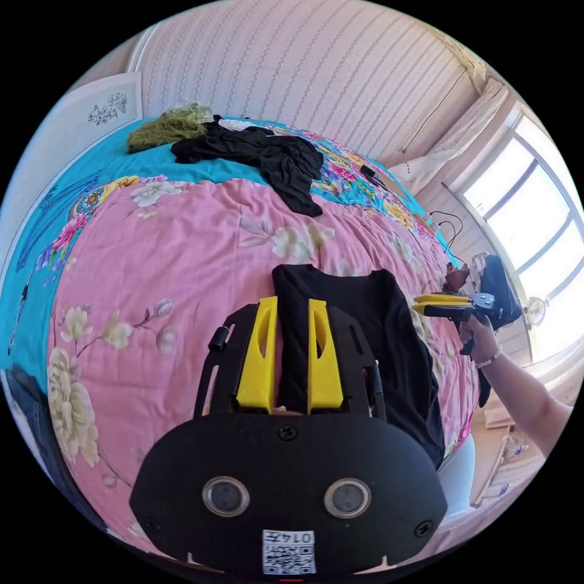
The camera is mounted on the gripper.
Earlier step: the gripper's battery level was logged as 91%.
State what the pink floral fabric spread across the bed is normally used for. It is normally used as bedding to cover the bed.
So how far is point column 432, row 236 from the black long sleeve @ column 392, row 331 (mm)? 990 mm
Which sits closer to the camera, point column 165, row 376 or the black long sleeve @ column 392, row 331, in this frame? point column 165, row 376
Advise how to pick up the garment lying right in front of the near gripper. Pinch the fabric gently and lift slowly.
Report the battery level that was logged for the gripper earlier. The gripper's battery level was logged as 91%.
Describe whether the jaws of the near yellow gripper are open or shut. The yellow jaws are open, with a gap between them.
